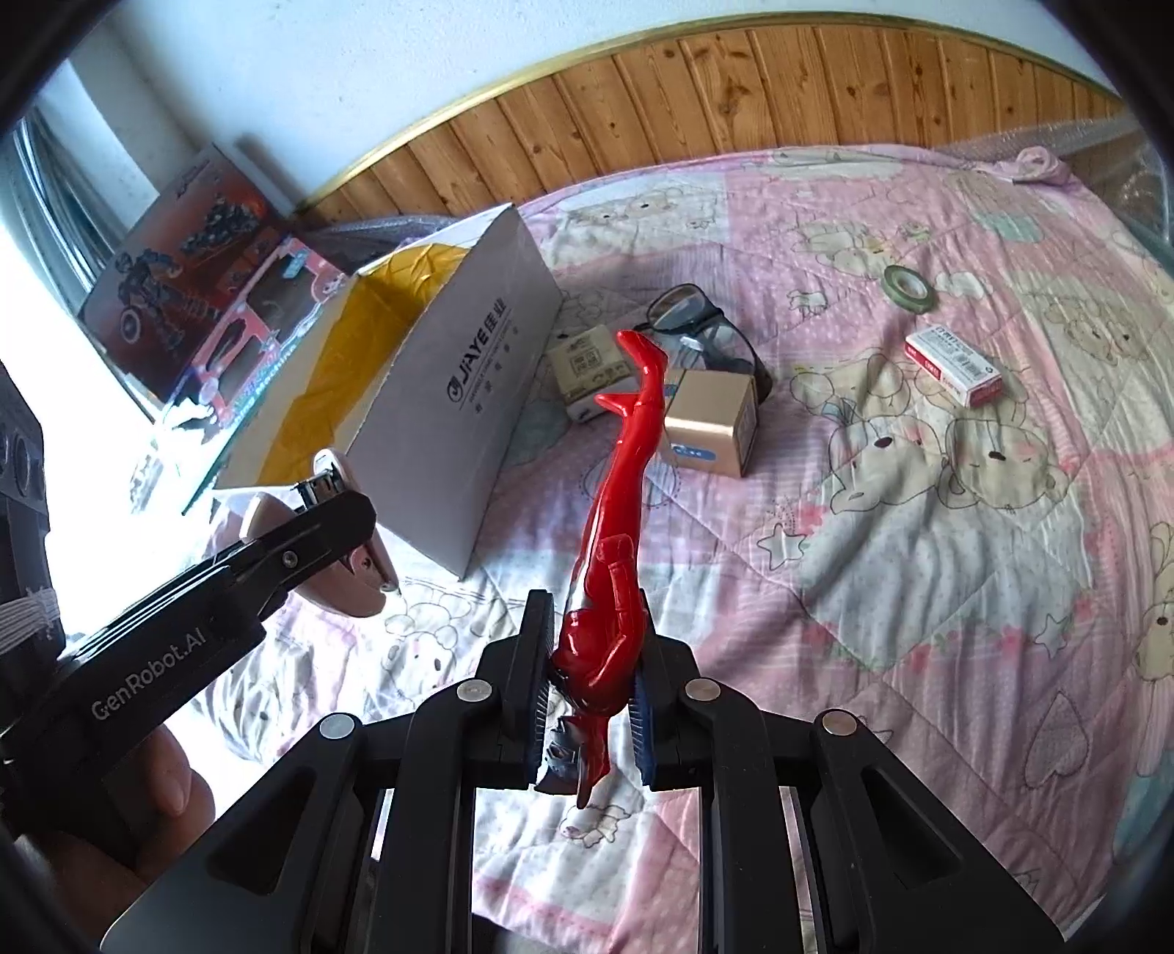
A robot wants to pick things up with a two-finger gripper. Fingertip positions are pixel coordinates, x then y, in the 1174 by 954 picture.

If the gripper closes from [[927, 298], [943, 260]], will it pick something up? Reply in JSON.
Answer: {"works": false, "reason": "slips"}

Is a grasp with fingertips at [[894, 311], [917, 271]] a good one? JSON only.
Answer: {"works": true}

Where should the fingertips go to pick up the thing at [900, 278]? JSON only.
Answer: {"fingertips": [[895, 313], [914, 269]]}

